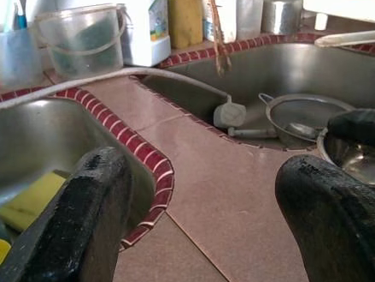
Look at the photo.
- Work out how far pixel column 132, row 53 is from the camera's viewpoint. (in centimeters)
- Close to 53.1 cm.
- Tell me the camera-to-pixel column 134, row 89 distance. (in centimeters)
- I'd say 46.2 cm.
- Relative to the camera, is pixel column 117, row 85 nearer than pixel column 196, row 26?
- yes
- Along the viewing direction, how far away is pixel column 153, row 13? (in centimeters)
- It's 50.9 cm away.
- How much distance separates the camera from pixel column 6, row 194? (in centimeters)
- 48.6 cm from the camera.
